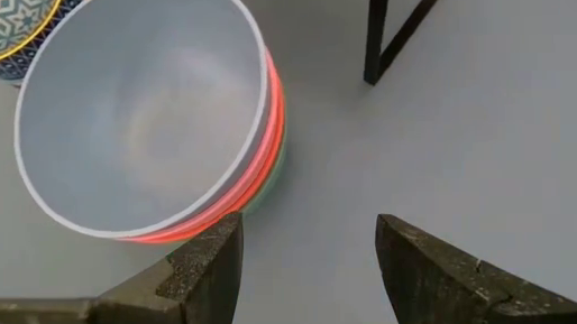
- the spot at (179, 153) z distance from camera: 10 in
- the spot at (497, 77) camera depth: 11 in
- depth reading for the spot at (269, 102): 7 in
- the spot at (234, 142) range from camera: 10 in
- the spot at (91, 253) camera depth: 12 in
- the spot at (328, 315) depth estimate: 10 in
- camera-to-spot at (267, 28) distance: 13 in
